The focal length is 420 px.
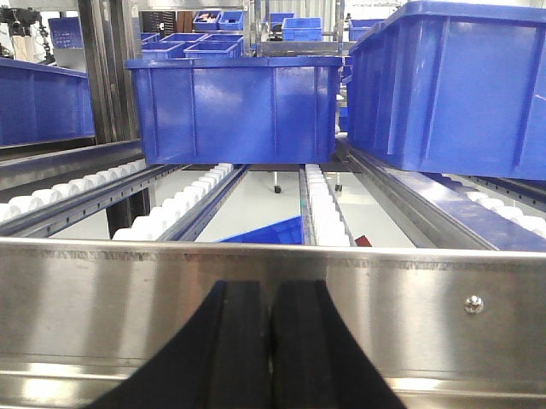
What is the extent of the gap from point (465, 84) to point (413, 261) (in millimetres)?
324

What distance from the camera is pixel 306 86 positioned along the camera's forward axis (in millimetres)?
600

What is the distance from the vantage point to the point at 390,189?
48.4cm

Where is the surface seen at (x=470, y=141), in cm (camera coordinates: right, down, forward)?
(22.8, -5.0, 46.6)

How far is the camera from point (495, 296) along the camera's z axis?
7.93 inches

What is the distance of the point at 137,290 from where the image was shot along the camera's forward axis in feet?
0.67

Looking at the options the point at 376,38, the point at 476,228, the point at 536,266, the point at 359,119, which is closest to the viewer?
the point at 536,266

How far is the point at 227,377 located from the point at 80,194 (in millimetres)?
558

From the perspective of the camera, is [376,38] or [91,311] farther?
[376,38]

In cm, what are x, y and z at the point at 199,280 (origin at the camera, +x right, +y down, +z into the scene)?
(-3.1, 4.7, 20.7)

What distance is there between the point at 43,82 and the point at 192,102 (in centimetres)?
49.1

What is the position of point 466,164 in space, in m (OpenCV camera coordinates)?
(0.226, -0.024, 0.470)

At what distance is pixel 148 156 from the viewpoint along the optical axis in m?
0.70

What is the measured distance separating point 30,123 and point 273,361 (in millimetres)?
992

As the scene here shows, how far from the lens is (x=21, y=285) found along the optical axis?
0.22 metres

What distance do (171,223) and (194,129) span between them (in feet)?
0.76

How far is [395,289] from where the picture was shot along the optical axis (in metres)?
0.20

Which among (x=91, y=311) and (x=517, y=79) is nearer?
(x=91, y=311)

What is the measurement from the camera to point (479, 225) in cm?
28.0

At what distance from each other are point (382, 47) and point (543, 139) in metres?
0.20

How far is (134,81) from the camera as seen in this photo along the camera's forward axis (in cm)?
71.7

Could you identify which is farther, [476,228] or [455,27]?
[455,27]

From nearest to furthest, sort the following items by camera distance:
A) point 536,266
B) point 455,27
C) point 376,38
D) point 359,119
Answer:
1. point 536,266
2. point 455,27
3. point 376,38
4. point 359,119
